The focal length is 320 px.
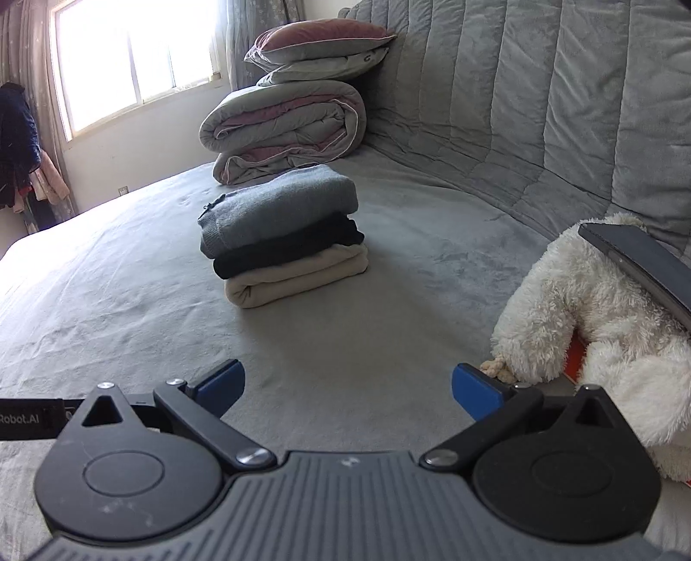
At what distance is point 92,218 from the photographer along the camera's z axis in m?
0.990

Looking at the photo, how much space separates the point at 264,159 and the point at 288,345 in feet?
2.396

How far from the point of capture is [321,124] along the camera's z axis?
2.901 ft

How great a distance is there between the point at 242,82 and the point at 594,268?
234.3cm

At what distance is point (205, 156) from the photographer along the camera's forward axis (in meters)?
2.128

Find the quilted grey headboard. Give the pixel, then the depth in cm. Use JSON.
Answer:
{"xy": [539, 108], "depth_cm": 42.0}

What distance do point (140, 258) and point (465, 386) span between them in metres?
0.655

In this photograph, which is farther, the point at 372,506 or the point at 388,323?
the point at 388,323

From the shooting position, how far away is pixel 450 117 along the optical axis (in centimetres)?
64.8

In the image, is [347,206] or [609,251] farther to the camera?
[347,206]

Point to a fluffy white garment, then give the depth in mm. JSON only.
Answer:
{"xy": [595, 311], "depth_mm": 221}

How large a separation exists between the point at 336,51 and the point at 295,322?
883 mm

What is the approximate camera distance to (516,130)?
482mm

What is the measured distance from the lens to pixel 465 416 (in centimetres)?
22.1

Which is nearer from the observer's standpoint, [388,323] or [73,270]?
[388,323]

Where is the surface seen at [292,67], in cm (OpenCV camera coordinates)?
(-16.4, -64.6, 78.0)

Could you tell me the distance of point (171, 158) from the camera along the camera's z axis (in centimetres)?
203.7

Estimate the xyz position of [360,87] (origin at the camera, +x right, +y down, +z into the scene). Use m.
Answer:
(0.045, -0.696, 0.974)

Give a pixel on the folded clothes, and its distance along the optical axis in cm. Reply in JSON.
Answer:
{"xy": [283, 241], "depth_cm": 36.2}

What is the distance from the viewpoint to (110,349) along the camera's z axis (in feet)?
1.104
